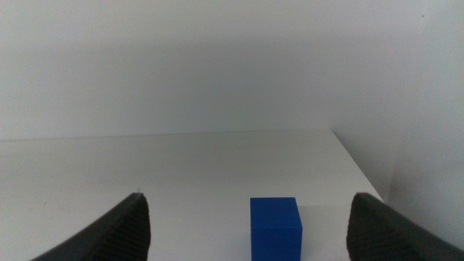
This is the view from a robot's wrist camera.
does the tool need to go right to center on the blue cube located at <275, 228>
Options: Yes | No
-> Yes
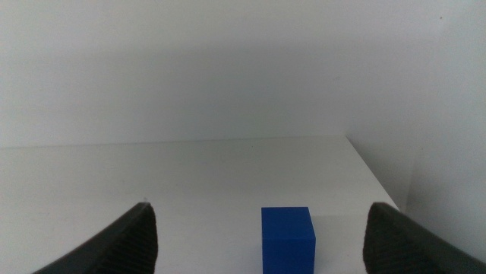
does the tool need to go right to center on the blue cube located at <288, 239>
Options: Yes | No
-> Yes
